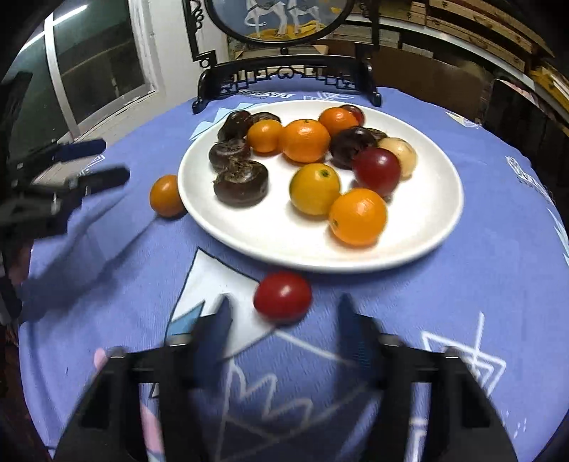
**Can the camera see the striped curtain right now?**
Nope.

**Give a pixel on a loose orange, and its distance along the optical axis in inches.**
(166, 195), 6 inches

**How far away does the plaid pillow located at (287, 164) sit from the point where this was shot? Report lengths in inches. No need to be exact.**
I can't see the plaid pillow here.

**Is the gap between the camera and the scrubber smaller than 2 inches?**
The camera can't see the scrubber from here.

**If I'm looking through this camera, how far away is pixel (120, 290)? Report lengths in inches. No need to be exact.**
The depth is 5 inches.

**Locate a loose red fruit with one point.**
(282, 296)

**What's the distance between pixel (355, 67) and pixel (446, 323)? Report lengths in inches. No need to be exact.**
19 inches or so.

